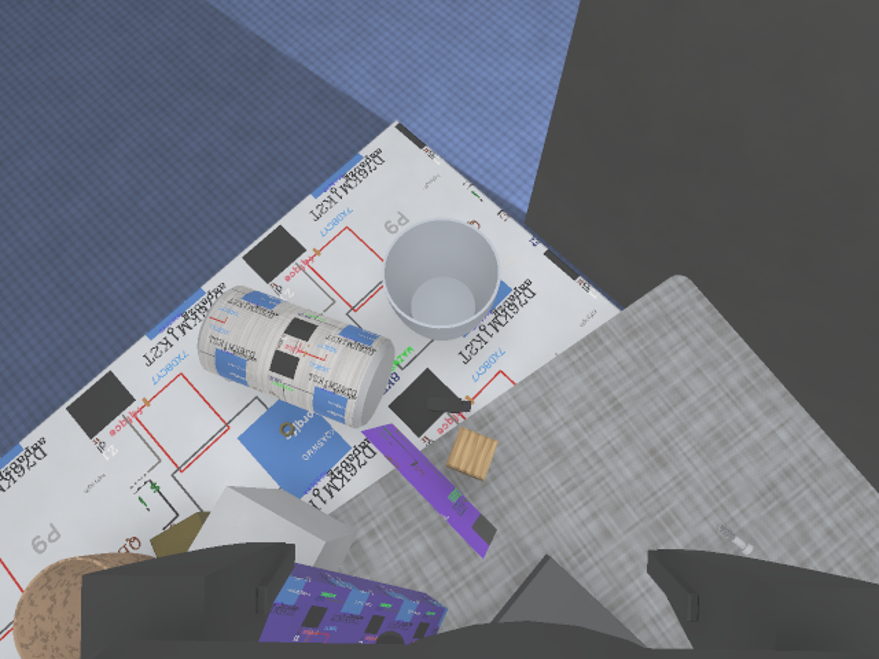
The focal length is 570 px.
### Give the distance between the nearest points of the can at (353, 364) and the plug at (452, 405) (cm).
3 cm

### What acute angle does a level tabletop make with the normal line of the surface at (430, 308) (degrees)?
90 deg

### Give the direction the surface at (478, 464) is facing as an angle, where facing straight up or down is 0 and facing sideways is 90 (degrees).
1 deg

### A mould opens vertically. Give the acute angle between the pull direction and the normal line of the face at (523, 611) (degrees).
0 deg

